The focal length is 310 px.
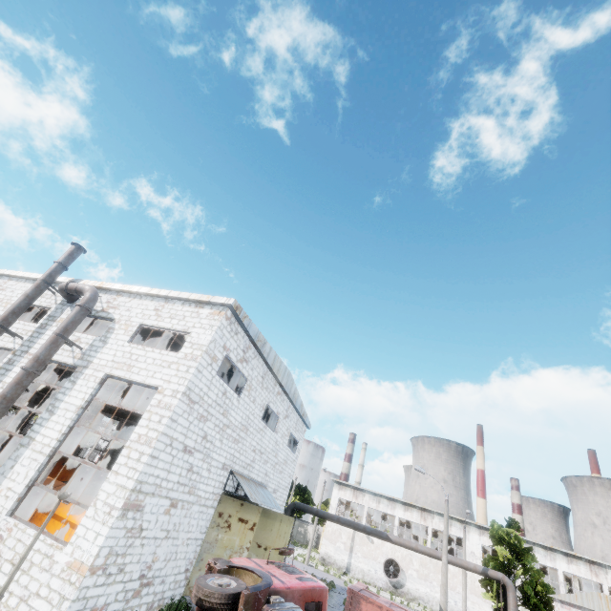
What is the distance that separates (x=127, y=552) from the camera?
9.92m

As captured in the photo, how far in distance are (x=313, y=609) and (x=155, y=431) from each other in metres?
7.26

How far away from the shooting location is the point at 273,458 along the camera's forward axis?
832 inches

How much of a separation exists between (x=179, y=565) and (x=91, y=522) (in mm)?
5386

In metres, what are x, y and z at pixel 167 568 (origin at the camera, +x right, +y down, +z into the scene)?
(-5.37, 10.24, 11.90)

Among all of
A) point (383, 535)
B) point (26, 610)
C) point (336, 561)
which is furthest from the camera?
point (336, 561)

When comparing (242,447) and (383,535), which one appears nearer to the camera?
(242,447)

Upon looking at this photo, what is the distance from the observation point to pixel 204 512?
13.9 m

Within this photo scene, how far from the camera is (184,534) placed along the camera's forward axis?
41.6 ft

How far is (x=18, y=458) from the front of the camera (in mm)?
11180

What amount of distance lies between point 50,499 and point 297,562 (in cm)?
3286

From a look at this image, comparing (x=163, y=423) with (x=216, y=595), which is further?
(x=163, y=423)

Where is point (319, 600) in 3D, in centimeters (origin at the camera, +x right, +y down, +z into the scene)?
(37, 787, 816)

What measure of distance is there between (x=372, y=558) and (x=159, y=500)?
39.7m

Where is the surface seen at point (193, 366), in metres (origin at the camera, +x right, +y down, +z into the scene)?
(-4.46, 2.41, 12.16)

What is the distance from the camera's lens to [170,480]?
37.6 ft

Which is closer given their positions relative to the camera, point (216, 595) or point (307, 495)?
point (216, 595)

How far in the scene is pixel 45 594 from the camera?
334 inches

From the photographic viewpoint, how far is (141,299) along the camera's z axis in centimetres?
1518

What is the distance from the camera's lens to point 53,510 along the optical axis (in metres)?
7.54

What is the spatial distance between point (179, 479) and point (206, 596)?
5678 mm

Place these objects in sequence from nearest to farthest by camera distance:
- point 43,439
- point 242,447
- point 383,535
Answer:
point 43,439
point 242,447
point 383,535

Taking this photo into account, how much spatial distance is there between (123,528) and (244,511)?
7605 millimetres
